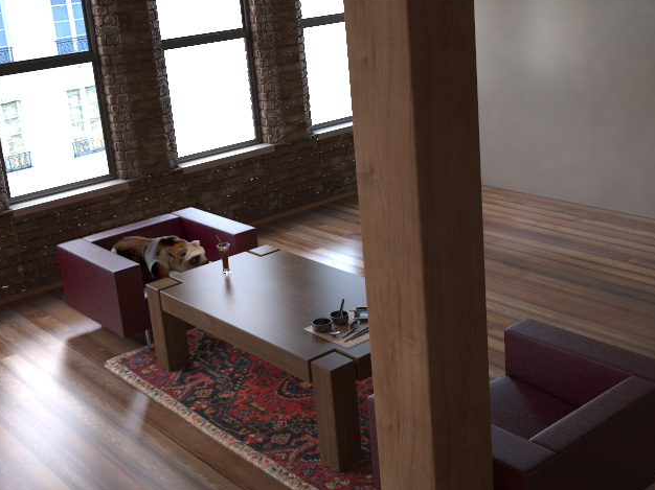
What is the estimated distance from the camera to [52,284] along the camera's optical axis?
730 centimetres

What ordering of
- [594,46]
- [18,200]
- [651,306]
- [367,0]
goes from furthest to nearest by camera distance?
[594,46] > [18,200] > [651,306] > [367,0]

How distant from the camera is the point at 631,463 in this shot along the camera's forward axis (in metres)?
3.77

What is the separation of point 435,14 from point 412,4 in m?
0.10

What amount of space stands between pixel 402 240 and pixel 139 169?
5.00m

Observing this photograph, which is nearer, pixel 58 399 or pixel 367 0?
pixel 367 0

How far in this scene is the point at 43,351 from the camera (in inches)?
243

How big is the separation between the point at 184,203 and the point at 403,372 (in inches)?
199

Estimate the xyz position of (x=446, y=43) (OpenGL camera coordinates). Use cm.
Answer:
(36, 62, -279)

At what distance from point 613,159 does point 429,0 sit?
5.51 metres

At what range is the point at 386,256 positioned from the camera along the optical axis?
3.04 m

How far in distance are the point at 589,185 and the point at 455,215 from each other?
5446mm

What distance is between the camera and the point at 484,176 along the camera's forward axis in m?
9.01

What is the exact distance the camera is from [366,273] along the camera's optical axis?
3152 mm

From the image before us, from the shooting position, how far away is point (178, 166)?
25.9 feet

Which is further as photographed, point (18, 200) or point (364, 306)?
point (18, 200)

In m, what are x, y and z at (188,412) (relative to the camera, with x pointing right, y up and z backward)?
(-0.76, -0.92, -5.17)

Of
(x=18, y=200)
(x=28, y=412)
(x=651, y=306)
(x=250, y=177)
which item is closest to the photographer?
(x=28, y=412)

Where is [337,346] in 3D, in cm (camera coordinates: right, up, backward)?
(5, -49, -455)

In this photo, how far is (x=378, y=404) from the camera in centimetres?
331

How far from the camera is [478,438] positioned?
327 cm

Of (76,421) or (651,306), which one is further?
(651,306)

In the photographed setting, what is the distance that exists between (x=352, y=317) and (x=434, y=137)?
2.16m
